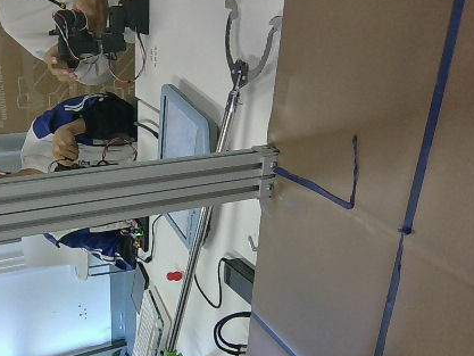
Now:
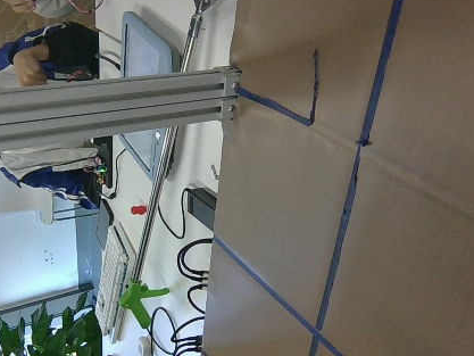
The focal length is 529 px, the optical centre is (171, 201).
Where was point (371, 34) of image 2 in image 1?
[411, 124]
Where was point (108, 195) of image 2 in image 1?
[144, 258]
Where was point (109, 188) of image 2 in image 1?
[145, 251]
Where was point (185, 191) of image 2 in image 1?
[222, 261]
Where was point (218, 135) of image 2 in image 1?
[256, 209]
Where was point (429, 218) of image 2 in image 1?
out of view
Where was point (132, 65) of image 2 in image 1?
[170, 135]
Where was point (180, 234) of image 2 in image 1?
[216, 304]
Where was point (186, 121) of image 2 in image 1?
[224, 200]
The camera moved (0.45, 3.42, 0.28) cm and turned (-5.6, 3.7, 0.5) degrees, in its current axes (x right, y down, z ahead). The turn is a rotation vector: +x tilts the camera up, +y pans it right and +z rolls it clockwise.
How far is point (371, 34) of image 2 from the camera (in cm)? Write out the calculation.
In image 1: (411, 124)
Lens distortion: small
With the camera's turn undone = (411, 124) rotated by (5.6, -3.7, -0.5) degrees = (374, 71)
Shift in y = 71 − 34 = 37 px
Pixels from centre = 71 − 201 = -130 px
Depth = (focal length × move down − pixels from centre × move ahead) / shift = (529 × 3.42 − (-130) × 0.28) / 37 = (1809.18 − (-36.4)) / 37 = 1845.58 / 37 = 49.9 cm
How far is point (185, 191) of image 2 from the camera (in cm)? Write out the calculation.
In image 1: (222, 261)
Lens distortion: small
With the camera's turn undone = (222, 261) rotated by (5.6, -3.7, -0.5) degrees = (188, 209)
Shift in y = 209 − 191 = 18 px
Pixels from centre = 209 − 201 = 8 px
Depth = (focal length × move down − pixels from centre × move ahead) / shift = (529 × 3.42 − 8 × 0.28) / 18 = (1809.18 − 2.24) / 18 = 1806.94 / 18 = 100.4 cm
